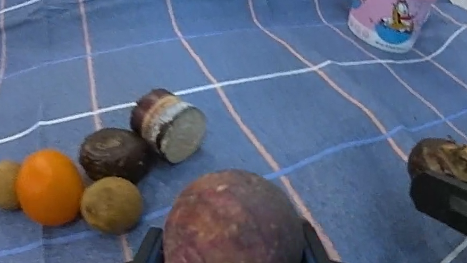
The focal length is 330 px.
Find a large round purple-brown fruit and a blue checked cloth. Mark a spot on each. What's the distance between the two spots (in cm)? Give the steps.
Large round purple-brown fruit: pixel (232, 236), depth ~ 9.0 cm
Blue checked cloth: pixel (19, 68), depth ~ 24.5 cm
Offset across the image ~ 21.8 cm
Depth offset = 24.5 - 9.0 = 15.5 cm
Straight-line distance = sqrt(offset across the image**2 + depth offset**2) = sqrt(21.8**2 + 15.5**2) = 26.7 cm
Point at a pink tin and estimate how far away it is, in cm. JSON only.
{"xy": [392, 3], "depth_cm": 28.4}
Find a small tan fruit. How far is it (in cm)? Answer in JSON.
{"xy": [111, 205], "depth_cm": 13.7}
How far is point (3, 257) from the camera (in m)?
0.127
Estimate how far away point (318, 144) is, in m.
0.197
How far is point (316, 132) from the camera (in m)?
0.204
